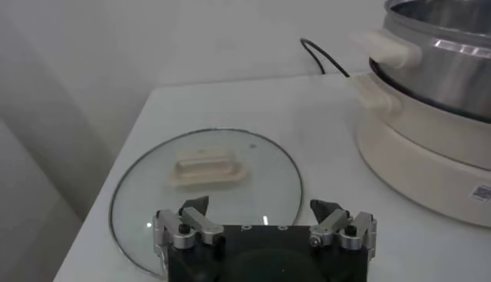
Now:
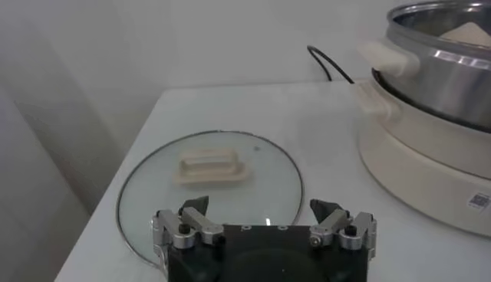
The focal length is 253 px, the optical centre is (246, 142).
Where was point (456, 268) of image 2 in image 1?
[460, 262]
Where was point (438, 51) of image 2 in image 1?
[439, 41]
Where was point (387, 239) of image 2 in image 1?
[390, 235]
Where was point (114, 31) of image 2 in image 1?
[100, 28]
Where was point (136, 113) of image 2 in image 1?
[127, 114]
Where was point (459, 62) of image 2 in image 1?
[461, 51]
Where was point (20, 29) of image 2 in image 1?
out of view
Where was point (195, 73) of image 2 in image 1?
[186, 71]
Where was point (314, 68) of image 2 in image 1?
[308, 62]
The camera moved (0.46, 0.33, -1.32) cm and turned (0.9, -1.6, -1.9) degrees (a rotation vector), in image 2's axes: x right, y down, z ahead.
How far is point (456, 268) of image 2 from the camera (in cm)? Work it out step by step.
Match in image 1: (460, 262)
Lens distortion: small
With the camera's turn undone = (460, 262) rotated by (-0.9, 1.6, 1.9) degrees = (470, 277)
Parallax in x = 470 - 456 = 14 px
Pixels from centre = 470 - 246 = 224 px
Depth = (focal length · move right - pixels from centre · move ahead) / parallax = (253 · 0.46 - 224 · (-1.32)) / 14 = (116.38 - (-295.68)) / 14 = 412.06 / 14 = 29.4 cm
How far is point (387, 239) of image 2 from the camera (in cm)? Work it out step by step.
Match in image 1: (390, 235)
Lens distortion: small
With the camera's turn undone = (390, 235) rotated by (-0.9, 1.6, 1.9) degrees = (397, 246)
Parallax in x = 397 - 387 = 10 px
Pixels from centre = 397 - 246 = 151 px
Depth = (focal length · move right - pixels from centre · move ahead) / parallax = (253 · 0.46 - 151 · (-1.32)) / 10 = (116.38 - (-199.32)) / 10 = 315.7 / 10 = 31.6 cm
